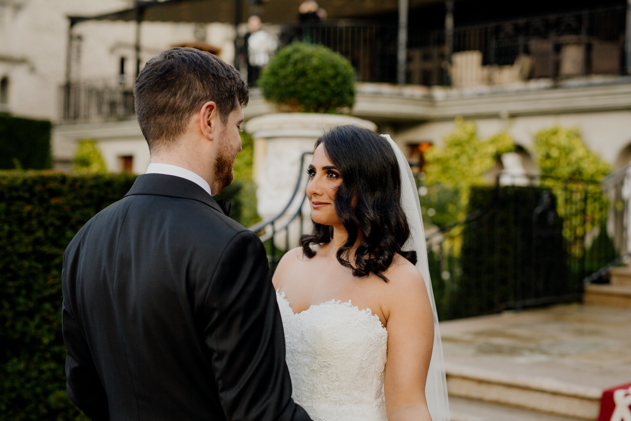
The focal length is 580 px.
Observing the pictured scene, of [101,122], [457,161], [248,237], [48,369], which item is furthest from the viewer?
[101,122]

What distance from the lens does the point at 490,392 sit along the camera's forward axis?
427cm

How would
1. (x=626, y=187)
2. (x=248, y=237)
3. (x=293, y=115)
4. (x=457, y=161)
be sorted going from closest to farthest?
(x=248, y=237) → (x=293, y=115) → (x=626, y=187) → (x=457, y=161)

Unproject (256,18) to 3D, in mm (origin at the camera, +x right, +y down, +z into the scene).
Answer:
(-1209, -3924, 11914)

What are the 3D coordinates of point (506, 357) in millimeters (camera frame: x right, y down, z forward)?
(1572, 1209, 4789)

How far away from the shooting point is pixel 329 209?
2236 mm

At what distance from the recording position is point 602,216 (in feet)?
29.4

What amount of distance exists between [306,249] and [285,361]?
1148 millimetres

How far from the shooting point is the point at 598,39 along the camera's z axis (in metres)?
13.4

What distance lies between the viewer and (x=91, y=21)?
18641 mm

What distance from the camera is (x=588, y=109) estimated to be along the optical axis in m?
11.2

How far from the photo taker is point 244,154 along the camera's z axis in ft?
42.5

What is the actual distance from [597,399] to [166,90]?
355cm

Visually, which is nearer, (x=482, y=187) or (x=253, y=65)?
(x=482, y=187)

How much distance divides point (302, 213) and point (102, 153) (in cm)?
1370

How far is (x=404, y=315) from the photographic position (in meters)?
2.02

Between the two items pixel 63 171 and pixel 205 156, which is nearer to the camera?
pixel 205 156

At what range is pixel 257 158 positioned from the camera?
9383 mm

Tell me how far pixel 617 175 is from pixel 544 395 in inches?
206

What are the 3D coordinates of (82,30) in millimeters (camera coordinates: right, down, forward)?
(-8569, -6612, 21359)

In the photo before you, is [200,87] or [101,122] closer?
[200,87]

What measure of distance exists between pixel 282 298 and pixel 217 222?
982 millimetres

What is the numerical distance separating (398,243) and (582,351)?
3.61 m
